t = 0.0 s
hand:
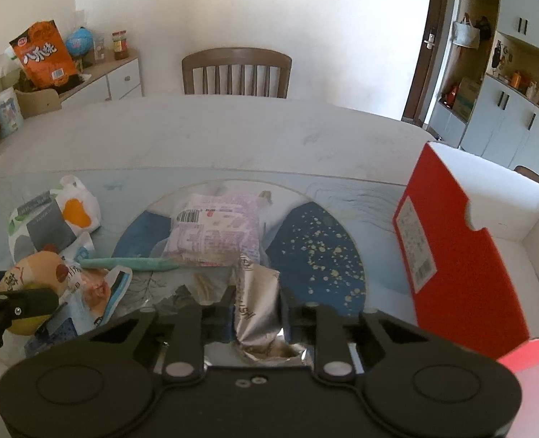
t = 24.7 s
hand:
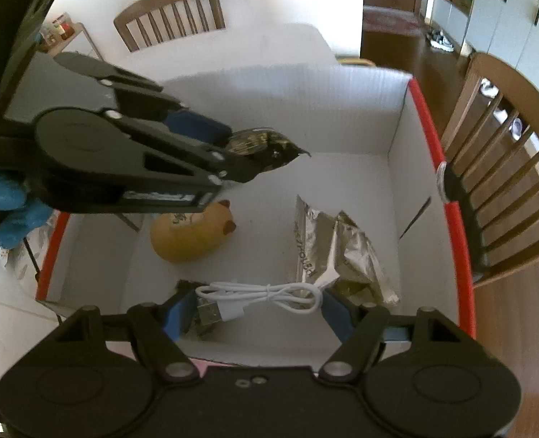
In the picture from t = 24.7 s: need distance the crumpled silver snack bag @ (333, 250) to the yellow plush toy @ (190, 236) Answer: ~4.5 inches
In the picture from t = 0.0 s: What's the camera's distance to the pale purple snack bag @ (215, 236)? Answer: ~8.4 inches
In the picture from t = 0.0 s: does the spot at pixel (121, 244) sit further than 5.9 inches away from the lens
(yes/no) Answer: Yes
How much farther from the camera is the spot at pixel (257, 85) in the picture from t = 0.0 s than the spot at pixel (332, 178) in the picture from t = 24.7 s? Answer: 32.1 inches
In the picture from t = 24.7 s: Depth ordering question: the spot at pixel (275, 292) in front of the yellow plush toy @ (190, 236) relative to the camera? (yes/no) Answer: Yes
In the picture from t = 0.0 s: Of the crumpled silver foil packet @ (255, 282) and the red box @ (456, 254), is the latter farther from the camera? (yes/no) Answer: Yes
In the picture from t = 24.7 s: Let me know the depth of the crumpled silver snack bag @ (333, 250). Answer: ~7.5 inches
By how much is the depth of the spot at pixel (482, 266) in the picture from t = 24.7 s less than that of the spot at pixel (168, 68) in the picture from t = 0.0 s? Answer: 21.1 inches
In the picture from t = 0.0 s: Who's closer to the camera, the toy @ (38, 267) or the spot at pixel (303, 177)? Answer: The toy @ (38, 267)
